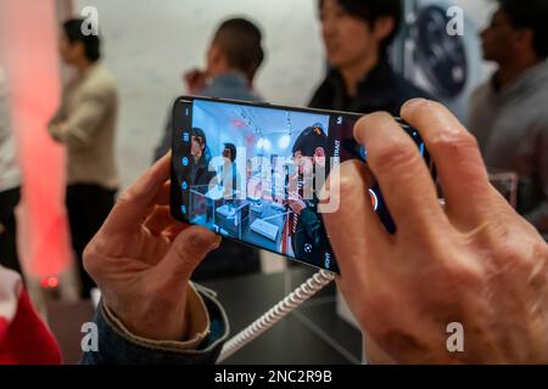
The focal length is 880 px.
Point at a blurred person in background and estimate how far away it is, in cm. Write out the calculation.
Location: (88, 139)
Edges: (83, 20), (88, 297)
Apparent size = sqrt((88 - 83)**2 + (297 - 20)**2) = 277 px
Actual size ~ 149.7 cm
Distance = focal length * actual size / apparent size = 880 * 149.7 / 277 = 475.6 cm
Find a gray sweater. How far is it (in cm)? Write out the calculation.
Location: (89, 128)
Edges: (89, 68), (91, 184)
Apparent size = sqrt((91 - 89)**2 + (184 - 68)**2) = 116 px
Actual size ~ 65.2 cm
Distance = focal length * actual size / apparent size = 880 * 65.2 / 116 = 494.6 cm
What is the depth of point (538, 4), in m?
5.46
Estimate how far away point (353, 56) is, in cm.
495.1
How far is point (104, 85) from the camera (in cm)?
527.7
